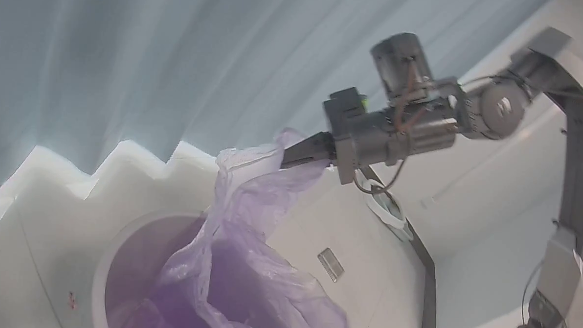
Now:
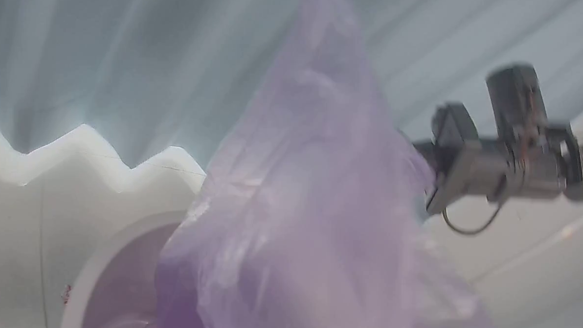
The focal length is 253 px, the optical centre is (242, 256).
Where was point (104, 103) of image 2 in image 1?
[50, 123]
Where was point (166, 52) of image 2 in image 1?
[96, 66]
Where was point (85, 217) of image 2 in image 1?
[65, 229]
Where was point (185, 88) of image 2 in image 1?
[121, 92]
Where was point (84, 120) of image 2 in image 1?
[36, 143]
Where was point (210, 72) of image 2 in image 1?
[139, 69]
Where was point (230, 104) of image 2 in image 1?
[165, 91]
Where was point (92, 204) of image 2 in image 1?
[66, 217]
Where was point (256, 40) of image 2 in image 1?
[175, 29]
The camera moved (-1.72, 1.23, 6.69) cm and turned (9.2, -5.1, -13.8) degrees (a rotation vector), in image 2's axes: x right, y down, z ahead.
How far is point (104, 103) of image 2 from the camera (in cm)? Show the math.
In image 1: (50, 123)
Lens distortion: too large to triangulate
Depth ≈ 38.1 cm
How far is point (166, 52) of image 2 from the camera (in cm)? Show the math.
In image 1: (96, 66)
Lens distortion: too large to triangulate
Depth ≈ 30.4 cm
